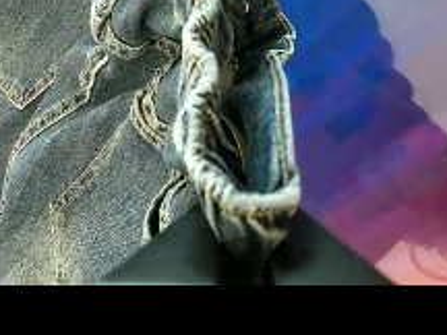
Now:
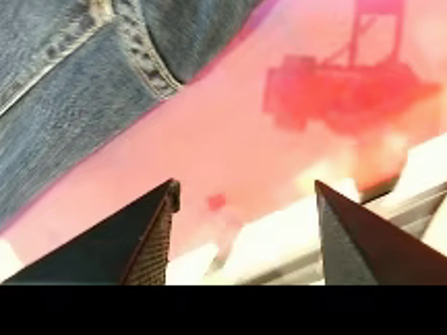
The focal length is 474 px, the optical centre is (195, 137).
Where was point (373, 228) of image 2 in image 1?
on the gripper
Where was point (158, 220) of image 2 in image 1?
on the gripper
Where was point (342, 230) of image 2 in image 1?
on the gripper
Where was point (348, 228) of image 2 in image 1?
on the gripper
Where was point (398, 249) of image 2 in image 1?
on the gripper
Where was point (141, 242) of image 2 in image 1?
on the gripper
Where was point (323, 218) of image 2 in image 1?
on the gripper
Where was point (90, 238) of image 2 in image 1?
on the gripper
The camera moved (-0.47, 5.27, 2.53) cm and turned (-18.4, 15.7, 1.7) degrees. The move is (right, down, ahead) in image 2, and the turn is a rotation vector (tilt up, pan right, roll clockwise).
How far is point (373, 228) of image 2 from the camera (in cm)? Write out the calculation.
In image 1: it moves with the camera, so can't triangulate
Depth by eye ≈ 12.2 cm
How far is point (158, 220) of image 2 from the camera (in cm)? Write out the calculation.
In image 1: it moves with the camera, so can't triangulate
Depth by eye ≈ 13.8 cm
